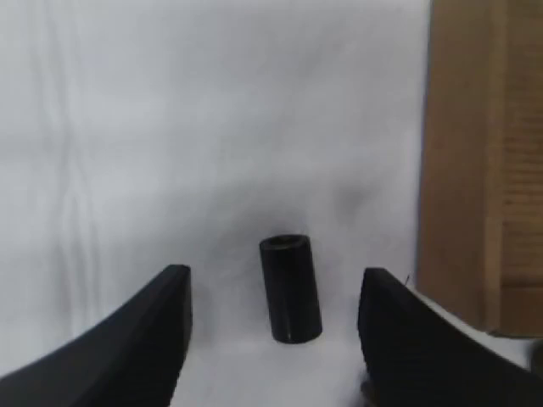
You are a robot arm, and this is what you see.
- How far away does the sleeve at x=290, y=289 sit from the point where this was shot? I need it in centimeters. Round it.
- 15 centimeters.
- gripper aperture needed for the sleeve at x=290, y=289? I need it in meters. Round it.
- 0.02 meters.
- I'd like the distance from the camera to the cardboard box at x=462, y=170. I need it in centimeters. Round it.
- 14 centimeters.
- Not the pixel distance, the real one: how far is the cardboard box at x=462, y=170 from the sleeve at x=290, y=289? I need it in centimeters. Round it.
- 7 centimeters.
